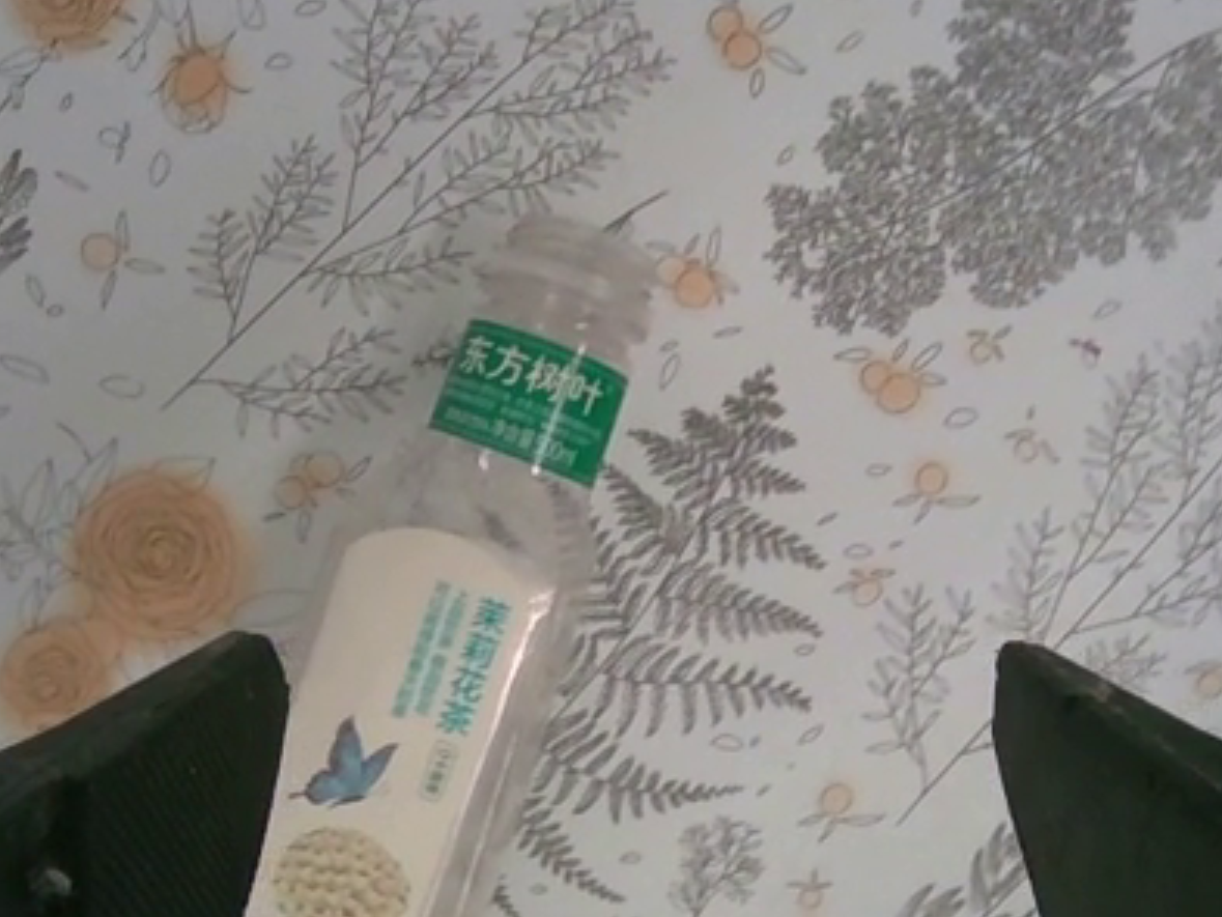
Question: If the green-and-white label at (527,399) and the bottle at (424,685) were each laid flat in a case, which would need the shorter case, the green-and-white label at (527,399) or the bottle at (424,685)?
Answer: the green-and-white label

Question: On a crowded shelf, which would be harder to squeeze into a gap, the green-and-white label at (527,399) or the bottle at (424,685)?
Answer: the bottle

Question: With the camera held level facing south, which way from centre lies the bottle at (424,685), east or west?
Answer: east

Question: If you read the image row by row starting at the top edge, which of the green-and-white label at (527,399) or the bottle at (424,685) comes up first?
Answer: the green-and-white label

